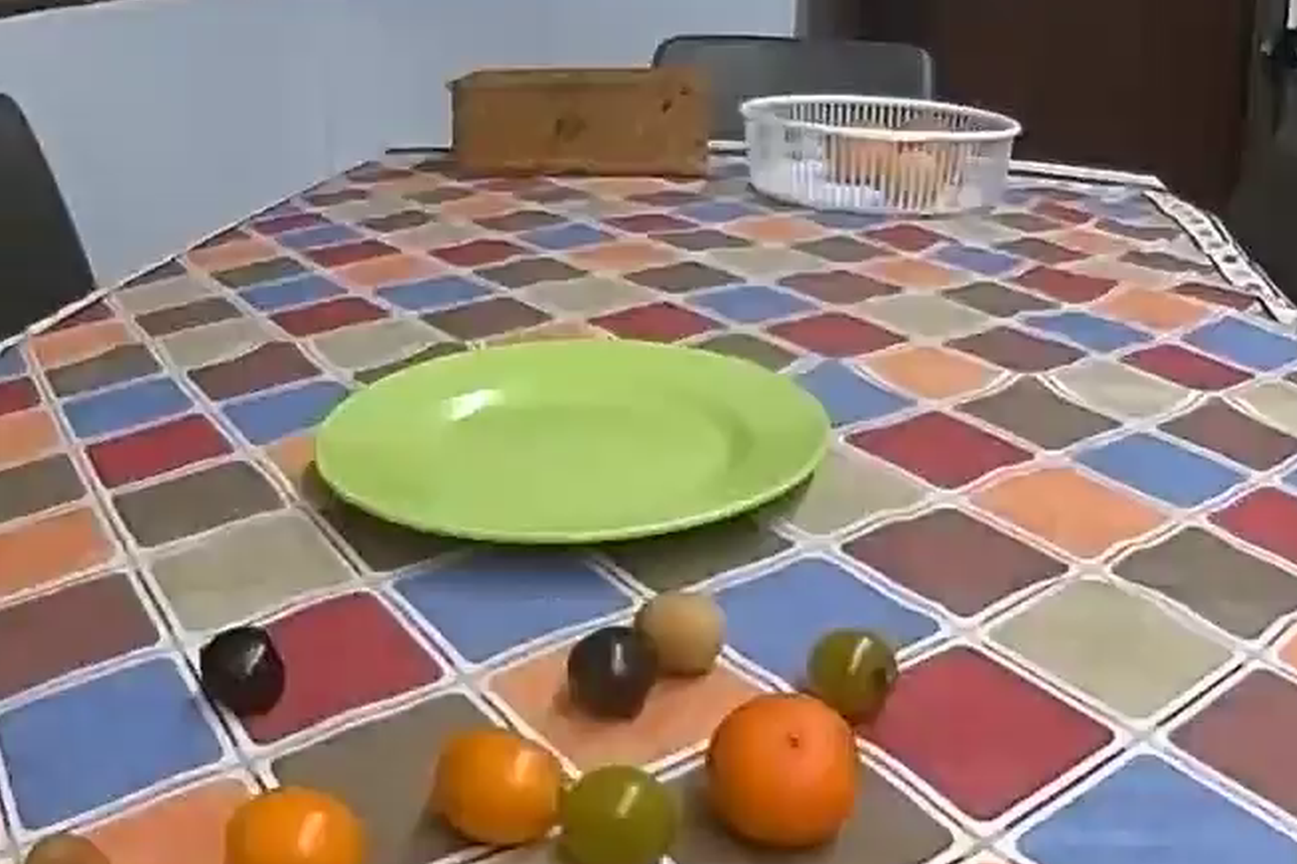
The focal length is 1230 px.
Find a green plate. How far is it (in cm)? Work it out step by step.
Pixel: (569, 439)
Opposite edges: (314, 451), (828, 431)
Apparent size = √((828 - 314)² + (451 - 431)²) = 514 px
Real size ≈ 22.0 cm
Depth = focal length · real size / apparent size = 1230 · 22.0 / 514 = 52.6 cm
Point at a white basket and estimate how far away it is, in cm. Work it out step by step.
Pixel: (821, 151)
Opposite edges: (744, 145), (1008, 164)
Apparent size = √((1008 - 744)² + (164 - 145)²) = 265 px
Real size ≈ 23.7 cm
Depth = focal length · real size / apparent size = 1230 · 23.7 / 265 = 110.0 cm
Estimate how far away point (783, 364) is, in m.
0.663
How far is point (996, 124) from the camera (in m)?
1.079
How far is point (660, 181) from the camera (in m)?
1.140
